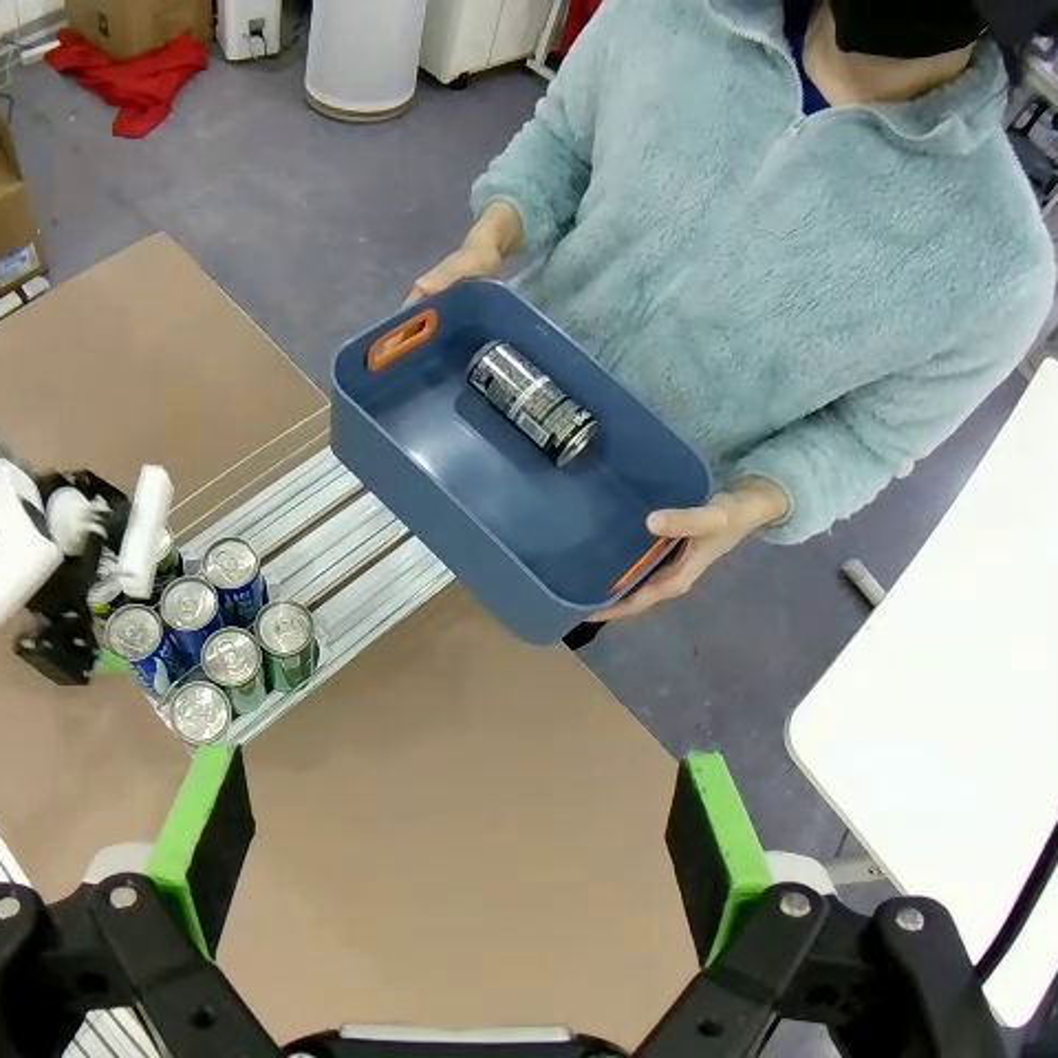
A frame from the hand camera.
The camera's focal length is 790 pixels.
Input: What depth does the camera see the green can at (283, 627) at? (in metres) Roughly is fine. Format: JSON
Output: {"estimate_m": 0.67}
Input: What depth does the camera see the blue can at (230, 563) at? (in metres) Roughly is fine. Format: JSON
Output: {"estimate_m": 0.69}
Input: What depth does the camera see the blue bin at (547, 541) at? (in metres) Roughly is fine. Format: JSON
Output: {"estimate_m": 0.68}
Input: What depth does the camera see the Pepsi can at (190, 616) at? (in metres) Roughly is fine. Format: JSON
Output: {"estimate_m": 0.66}
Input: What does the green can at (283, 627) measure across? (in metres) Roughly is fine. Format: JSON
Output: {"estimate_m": 0.05}
